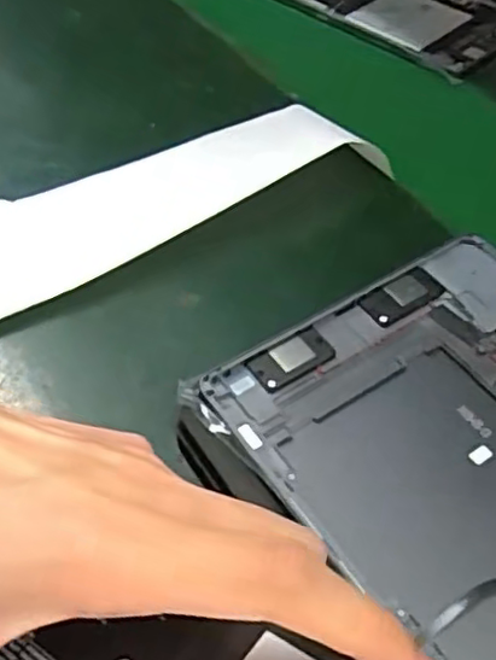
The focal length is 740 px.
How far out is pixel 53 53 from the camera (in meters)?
0.548

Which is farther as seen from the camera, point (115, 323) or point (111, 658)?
point (115, 323)

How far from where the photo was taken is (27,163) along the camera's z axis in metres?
0.445

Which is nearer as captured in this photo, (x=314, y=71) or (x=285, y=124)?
(x=285, y=124)

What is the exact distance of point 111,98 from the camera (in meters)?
0.498

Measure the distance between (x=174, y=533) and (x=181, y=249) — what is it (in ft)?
0.750

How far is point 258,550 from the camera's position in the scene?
0.577 ft

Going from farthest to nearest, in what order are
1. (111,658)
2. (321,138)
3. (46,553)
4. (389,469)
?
(321,138), (389,469), (111,658), (46,553)

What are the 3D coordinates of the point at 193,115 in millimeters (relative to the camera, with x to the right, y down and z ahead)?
(-37, -144, 486)

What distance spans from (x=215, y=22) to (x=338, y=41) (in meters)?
0.103

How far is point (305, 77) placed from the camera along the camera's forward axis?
571 millimetres

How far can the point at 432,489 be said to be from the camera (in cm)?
29.5

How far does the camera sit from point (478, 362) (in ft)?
1.087

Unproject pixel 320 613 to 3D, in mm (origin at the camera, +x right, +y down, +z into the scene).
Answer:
(16, 63, 173)

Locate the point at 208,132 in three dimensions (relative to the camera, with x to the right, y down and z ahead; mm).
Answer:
(-26, -127, 466)

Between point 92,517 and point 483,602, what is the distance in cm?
15.6

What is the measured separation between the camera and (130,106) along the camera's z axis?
1.617ft

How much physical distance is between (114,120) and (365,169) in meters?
0.166

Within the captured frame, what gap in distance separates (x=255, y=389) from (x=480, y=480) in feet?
0.313

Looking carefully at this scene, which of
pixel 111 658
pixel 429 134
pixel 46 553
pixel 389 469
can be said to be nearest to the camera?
pixel 46 553

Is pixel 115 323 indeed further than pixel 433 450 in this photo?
Yes

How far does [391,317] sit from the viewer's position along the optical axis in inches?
13.54
